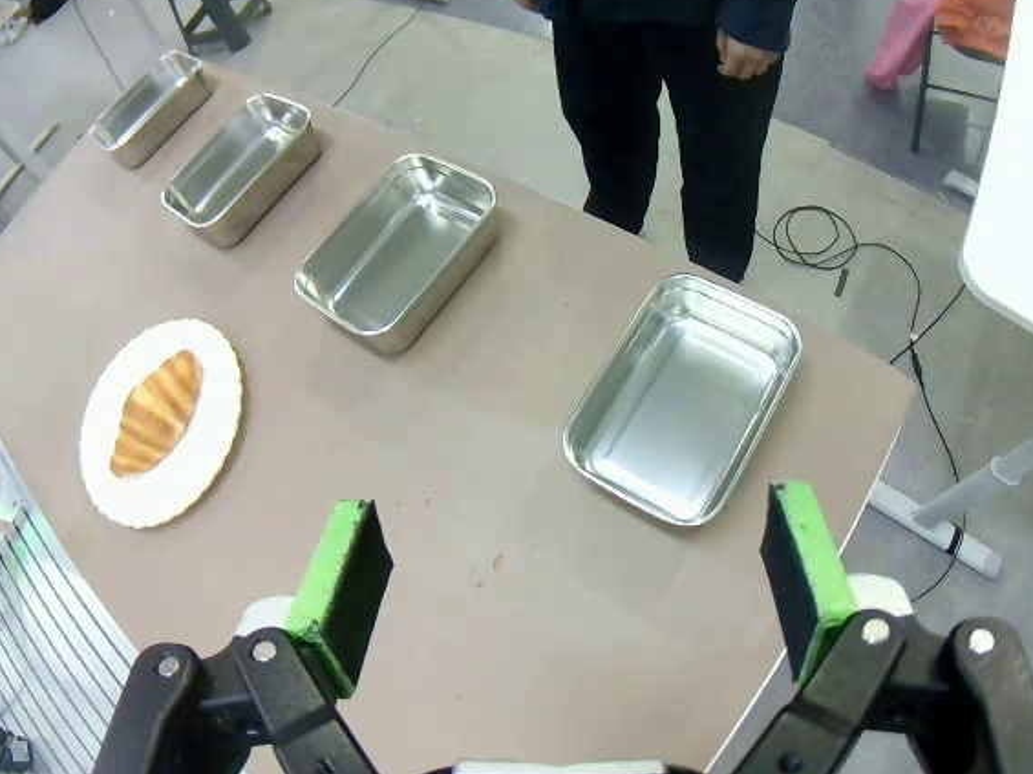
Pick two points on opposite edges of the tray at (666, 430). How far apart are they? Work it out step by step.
Physical size ≈ 13.2 cm
Edge pixels: (609, 357), (759, 437)
Apparent size = √((759 − 609)² + (437 − 357)²) = 170 px
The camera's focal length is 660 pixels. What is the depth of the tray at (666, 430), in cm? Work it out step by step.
Depth = focal length × physical size / apparent size = 660 × 13.2 / 170 = 51.2 cm
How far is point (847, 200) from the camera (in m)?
1.64
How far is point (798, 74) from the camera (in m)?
1.87
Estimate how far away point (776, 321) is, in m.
0.49
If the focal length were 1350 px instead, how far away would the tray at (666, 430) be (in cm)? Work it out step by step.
Depth = focal length × physical size / apparent size = 1350 × 13.2 / 170 = 104.8 cm
